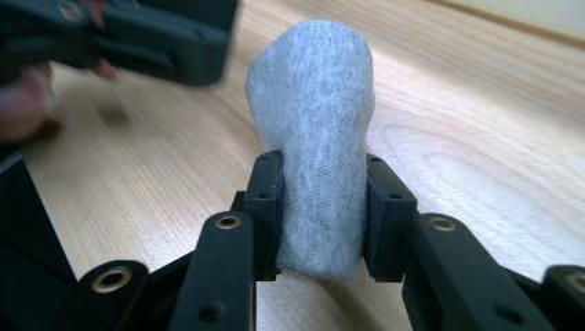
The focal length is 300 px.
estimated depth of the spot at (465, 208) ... 10.7 centimeters.
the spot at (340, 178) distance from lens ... 7.7 centimeters.
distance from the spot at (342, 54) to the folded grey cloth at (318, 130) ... 2.1 centimeters.
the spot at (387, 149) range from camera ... 12.6 centimeters.
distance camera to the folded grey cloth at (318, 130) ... 7.8 centimeters.
